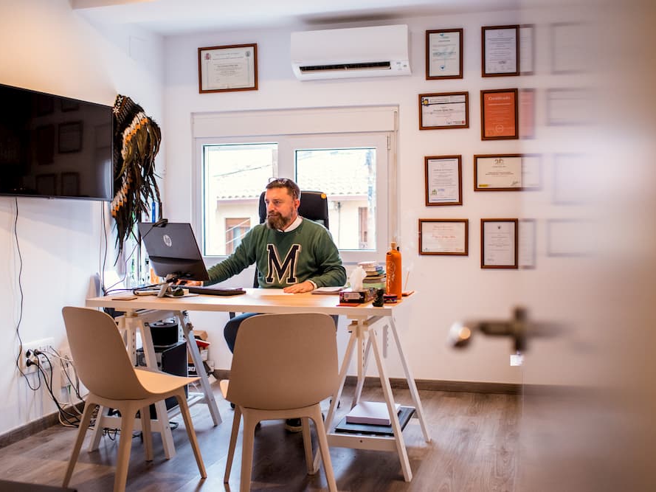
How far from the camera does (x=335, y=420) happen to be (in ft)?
10.9

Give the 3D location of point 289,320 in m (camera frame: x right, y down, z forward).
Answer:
(-0.13, 0.26, 2.05)

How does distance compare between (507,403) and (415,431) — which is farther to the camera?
(507,403)

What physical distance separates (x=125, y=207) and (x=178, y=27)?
1.49m

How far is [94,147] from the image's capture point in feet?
11.1

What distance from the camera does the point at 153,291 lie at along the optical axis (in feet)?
9.68

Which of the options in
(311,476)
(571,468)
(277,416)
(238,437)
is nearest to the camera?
(571,468)

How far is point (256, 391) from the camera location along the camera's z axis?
6.97ft

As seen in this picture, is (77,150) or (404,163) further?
(404,163)

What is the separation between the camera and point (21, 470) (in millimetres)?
2641

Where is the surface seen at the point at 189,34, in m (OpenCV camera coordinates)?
(-1.06, -1.61, 4.44)

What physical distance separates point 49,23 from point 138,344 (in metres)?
2.07

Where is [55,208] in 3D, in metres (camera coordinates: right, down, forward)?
(-1.55, -0.21, 3.30)

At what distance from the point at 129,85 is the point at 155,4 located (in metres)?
0.72

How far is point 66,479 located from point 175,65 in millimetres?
3170

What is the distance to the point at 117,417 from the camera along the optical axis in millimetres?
2870

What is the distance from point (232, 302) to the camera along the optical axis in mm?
2557

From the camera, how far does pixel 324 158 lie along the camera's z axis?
4.34 metres

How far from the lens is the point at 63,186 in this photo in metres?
3.18

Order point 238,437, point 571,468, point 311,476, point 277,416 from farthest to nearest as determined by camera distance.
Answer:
point 238,437, point 311,476, point 277,416, point 571,468

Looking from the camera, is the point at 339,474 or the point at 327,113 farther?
the point at 327,113

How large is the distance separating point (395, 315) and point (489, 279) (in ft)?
2.27

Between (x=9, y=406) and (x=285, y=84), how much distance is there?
274cm
